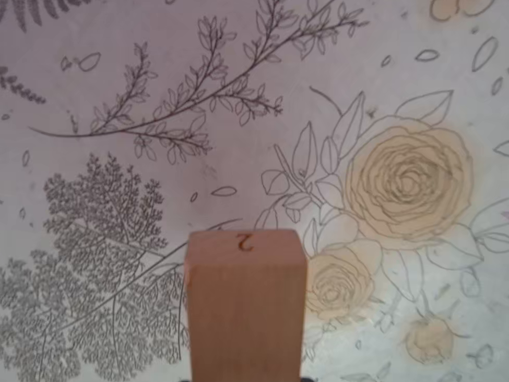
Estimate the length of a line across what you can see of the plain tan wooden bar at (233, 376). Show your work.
True size ~ 2.3 cm
Endpoints: (191, 376), (299, 376)
Size in pixels = 299 - 191 = 108 px
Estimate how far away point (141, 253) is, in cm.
13.7
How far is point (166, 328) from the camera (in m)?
0.147
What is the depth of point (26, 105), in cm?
12.4
